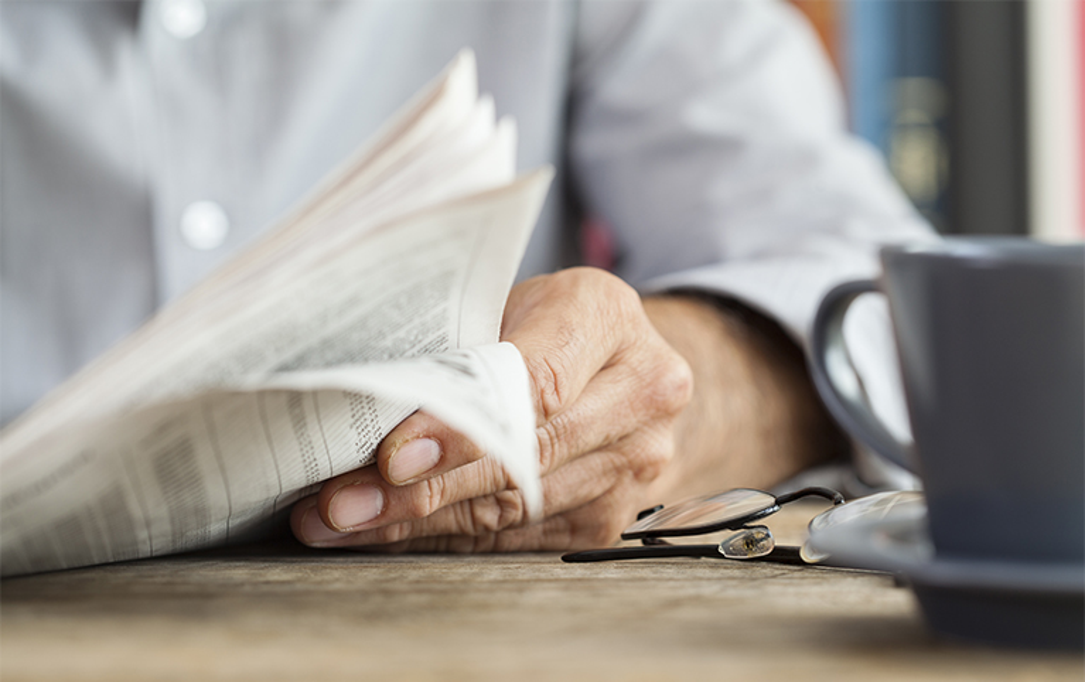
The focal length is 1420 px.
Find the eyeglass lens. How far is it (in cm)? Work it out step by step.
Location: (705, 511)
Endpoints: (623, 534), (774, 497)
Size in pixels = √((774 - 623)² + (534 - 497)²) = 155 px
True size ≈ 3.9 cm
Depth = focal length · true size / size in pixels = 1420 · 3.9 / 155 = 35.7 cm
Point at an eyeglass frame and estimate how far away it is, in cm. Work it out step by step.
Location: (703, 551)
Endpoints: (562, 559), (842, 503)
Size in pixels = √((842 - 562)² + (559 - 503)²) = 286 px
True size ≈ 6.8 cm
Depth = focal length · true size / size in pixels = 1420 · 6.8 / 286 = 33.8 cm
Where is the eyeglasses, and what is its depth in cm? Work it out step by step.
Location: (712, 522)
Endpoints: (562, 556), (842, 503)
Size in pixels = √((842 - 562)² + (556 - 503)²) = 285 px
True size ≈ 7.0 cm
Depth = focal length · true size / size in pixels = 1420 · 7.0 / 285 = 34.9 cm
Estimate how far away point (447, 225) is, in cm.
27.6
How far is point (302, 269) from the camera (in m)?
0.278
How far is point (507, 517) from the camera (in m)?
0.359
